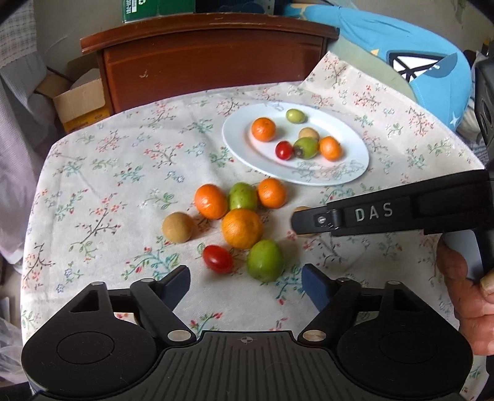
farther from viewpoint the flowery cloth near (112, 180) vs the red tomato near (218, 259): flowery cloth
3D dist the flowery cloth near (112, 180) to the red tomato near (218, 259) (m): 0.173
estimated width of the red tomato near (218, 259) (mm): 18
